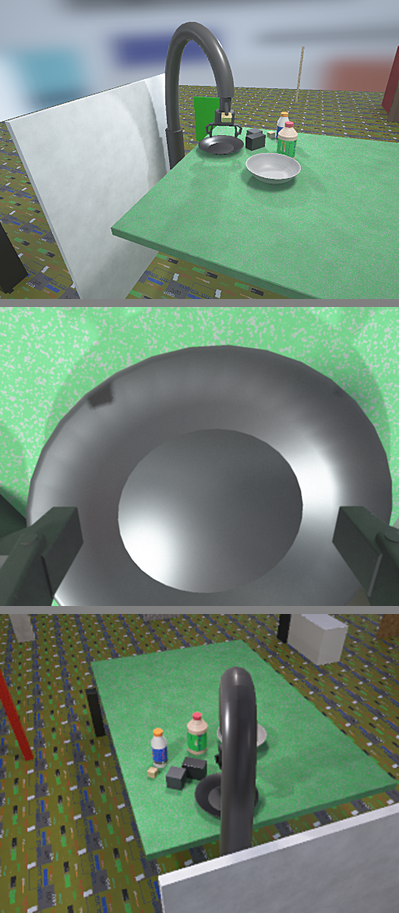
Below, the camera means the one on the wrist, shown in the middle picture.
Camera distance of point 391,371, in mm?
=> 164 mm
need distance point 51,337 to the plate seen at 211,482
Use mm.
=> 111 mm
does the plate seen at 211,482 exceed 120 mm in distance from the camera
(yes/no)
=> yes
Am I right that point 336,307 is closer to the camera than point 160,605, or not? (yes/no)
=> yes
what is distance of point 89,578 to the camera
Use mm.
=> 175 mm
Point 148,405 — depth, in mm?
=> 145 mm
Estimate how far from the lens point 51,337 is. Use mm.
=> 146 mm
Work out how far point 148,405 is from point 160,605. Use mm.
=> 130 mm
